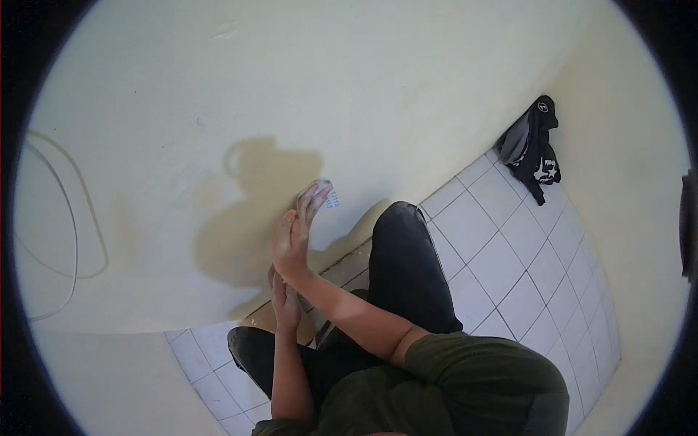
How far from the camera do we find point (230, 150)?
201 millimetres

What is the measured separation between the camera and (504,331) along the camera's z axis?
0.896 metres

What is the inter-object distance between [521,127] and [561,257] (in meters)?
0.848

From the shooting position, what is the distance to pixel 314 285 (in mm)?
365

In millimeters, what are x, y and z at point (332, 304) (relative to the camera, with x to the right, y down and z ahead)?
(-40, 138, 373)

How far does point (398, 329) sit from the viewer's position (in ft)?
1.181

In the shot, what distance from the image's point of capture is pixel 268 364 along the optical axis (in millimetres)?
467

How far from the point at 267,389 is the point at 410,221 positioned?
56.7cm

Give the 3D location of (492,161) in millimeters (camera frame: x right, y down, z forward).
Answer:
(843, -389, 1144)

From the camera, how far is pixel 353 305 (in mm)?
371

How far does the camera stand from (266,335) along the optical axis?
0.512 metres

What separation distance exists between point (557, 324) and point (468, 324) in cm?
69.1

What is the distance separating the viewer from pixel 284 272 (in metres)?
0.353

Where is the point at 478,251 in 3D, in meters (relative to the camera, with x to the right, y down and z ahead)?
(0.637, 0.135, 1.027)

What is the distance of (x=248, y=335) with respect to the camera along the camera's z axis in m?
0.525
